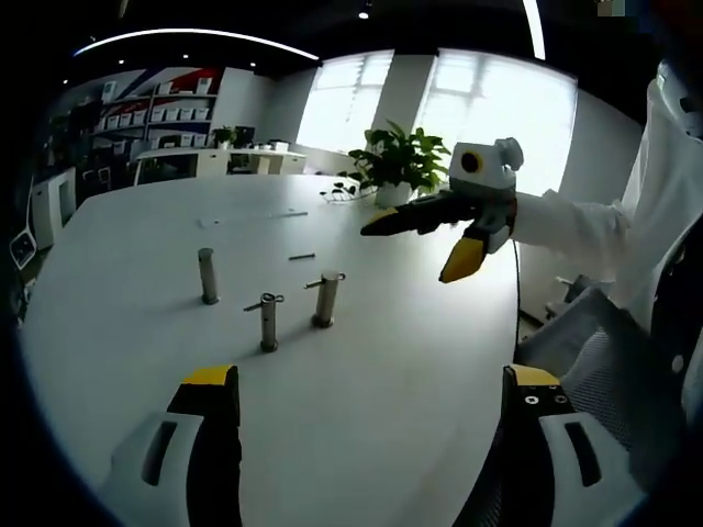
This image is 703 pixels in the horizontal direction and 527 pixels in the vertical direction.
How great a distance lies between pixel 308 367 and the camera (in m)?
0.208

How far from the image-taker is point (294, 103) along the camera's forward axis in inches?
141.71

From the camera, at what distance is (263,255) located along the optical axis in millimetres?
364

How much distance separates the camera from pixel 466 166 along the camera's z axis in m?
0.225

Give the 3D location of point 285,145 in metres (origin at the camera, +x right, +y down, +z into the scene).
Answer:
(-1.365, -2.067, 3.364)

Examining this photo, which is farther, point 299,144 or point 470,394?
point 299,144

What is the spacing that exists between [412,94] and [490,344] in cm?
301.4

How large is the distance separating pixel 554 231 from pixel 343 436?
0.320 meters

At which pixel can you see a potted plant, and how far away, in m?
[401,165], 0.814 m

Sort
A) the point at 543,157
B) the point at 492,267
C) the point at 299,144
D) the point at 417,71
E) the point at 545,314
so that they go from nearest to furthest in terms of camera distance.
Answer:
the point at 492,267 → the point at 543,157 → the point at 545,314 → the point at 417,71 → the point at 299,144

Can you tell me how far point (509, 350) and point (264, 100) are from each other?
19.781 ft

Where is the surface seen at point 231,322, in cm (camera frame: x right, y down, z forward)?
(-15.0, 6.1, 22.3)

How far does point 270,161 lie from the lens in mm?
3109

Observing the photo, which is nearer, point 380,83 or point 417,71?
point 417,71

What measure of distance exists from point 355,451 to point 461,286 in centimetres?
39.7

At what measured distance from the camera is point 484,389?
0.226m

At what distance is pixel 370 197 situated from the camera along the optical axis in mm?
1043

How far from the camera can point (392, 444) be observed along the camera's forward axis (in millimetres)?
154
